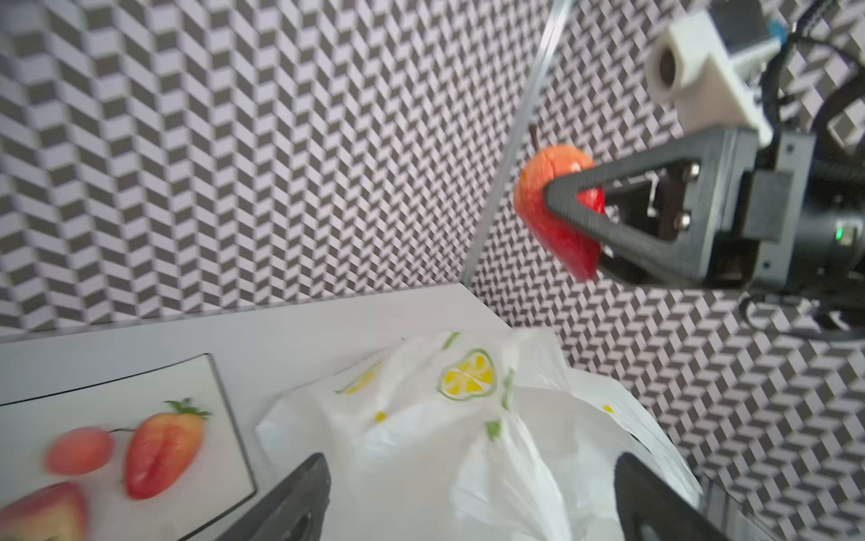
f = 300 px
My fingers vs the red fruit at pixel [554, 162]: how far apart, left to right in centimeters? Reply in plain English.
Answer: For the red fruit at pixel [554, 162]: 5.1 centimetres to the right.
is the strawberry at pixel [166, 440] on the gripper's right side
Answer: no
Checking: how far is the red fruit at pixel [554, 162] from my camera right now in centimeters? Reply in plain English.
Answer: I'd say 16.1 centimetres.
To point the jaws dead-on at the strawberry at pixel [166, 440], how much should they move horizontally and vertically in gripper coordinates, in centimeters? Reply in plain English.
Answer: The sideways and vertical offset from the gripper's axis to the strawberry at pixel [166, 440] is 30.0 centimetres to the left and 17.5 centimetres down.
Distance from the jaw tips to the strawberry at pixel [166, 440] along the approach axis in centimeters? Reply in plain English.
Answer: Around 15.3 centimetres to go.
